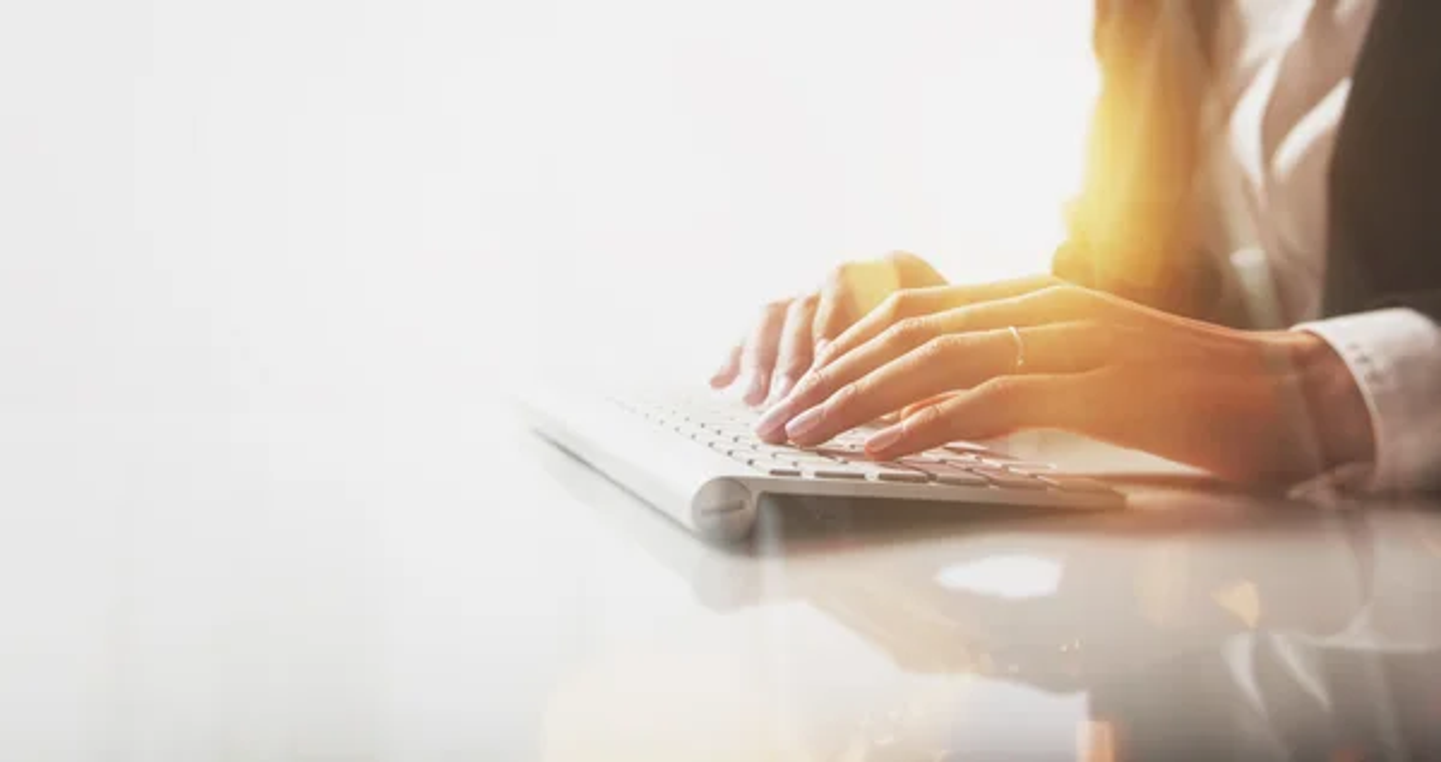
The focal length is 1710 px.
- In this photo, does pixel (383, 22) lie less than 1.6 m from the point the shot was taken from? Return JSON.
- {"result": true}
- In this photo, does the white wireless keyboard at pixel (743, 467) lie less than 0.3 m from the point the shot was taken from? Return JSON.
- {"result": false}
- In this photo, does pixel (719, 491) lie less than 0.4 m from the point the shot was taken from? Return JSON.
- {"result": false}
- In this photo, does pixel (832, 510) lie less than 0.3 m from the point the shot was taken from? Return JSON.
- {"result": false}
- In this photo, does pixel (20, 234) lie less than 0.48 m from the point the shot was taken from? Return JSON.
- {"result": false}
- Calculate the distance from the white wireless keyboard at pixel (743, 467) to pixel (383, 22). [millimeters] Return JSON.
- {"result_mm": 325}
